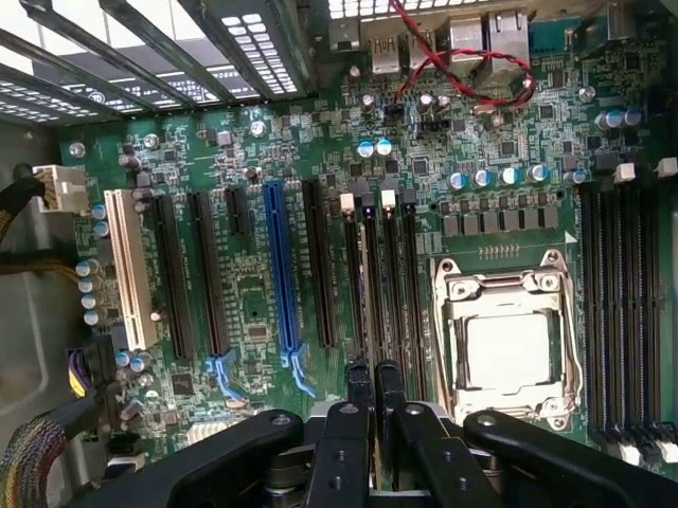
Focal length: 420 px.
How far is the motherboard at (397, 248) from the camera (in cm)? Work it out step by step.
Physical size ≈ 32.0 cm
Edge pixels: (79, 252), (670, 245)
Size in pixels = √((670 - 79)² + (252 - 245)²) = 591 px
Distance = focal length × physical size / size in pixels = 420 × 32.0 / 591 = 22.7 cm
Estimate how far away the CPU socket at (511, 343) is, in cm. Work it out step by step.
Physical size ≈ 7.4 cm
Edge pixels: (438, 349), (574, 338)
Size in pixels = √((574 - 438)² + (349 - 338)²) = 136 px
Distance = focal length × physical size / size in pixels = 420 × 7.4 / 136 = 22.9 cm
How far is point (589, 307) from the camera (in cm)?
21.8
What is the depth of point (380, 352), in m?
0.228
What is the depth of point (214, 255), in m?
0.225
